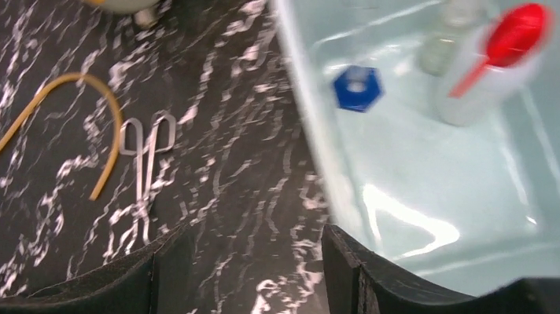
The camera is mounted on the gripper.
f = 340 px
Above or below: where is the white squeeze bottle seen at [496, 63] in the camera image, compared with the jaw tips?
above
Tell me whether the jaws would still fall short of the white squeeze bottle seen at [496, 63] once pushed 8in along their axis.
no
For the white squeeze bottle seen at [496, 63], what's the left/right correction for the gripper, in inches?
right: 6.7
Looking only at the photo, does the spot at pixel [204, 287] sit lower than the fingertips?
yes
